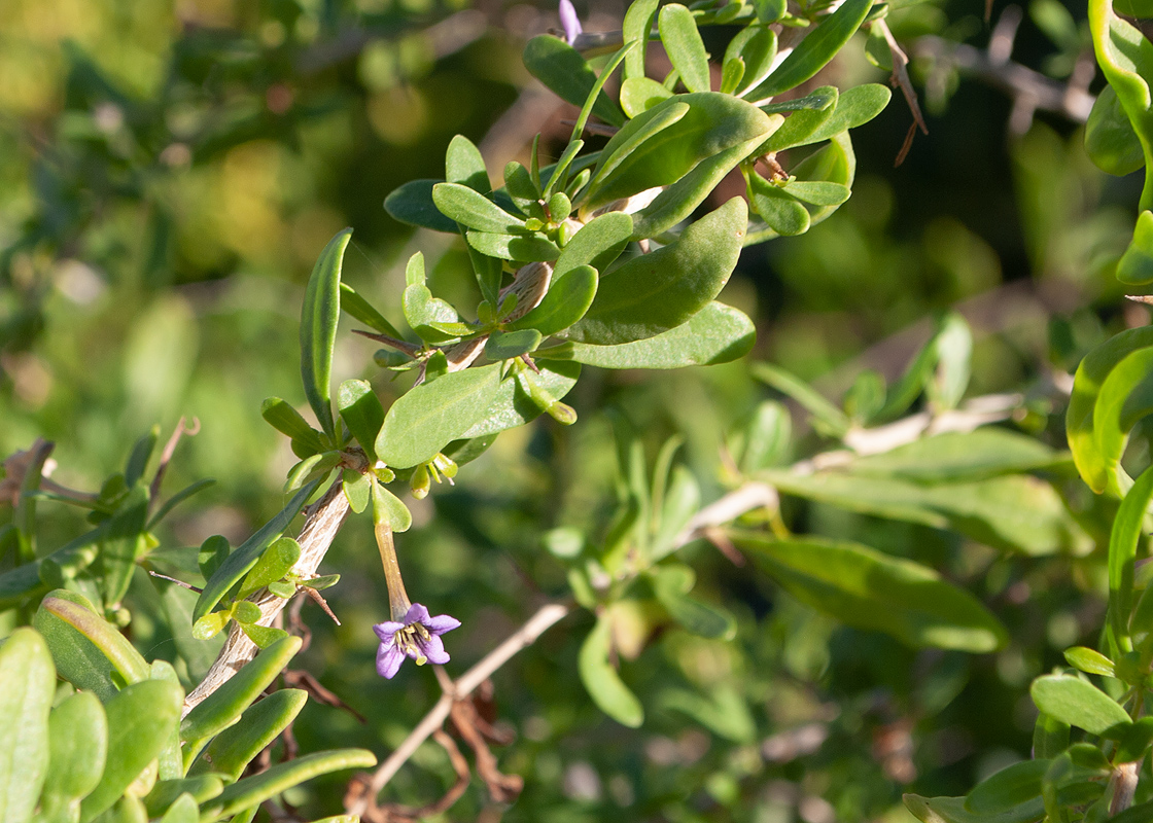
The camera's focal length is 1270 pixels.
The estimated depth of the spot at 974,515 from the camera is 205 millimetres.
The z-distance from the camera to the dried brown stick at 269,602 is 153 millimetres.
Comparing the narrow pointed leaf at 879,592 with the purple flower at 412,640, the nearer to the camera is the purple flower.
Depth-wise, of the green leaf at 953,507 and the spot at 26,700, the nearer is the spot at 26,700.
The scene depth at the thin branch at 533,632 is 201 millimetres.
Looking at the spot at 756,474 and the spot at 909,698, what sits nearer the lens is the spot at 756,474.
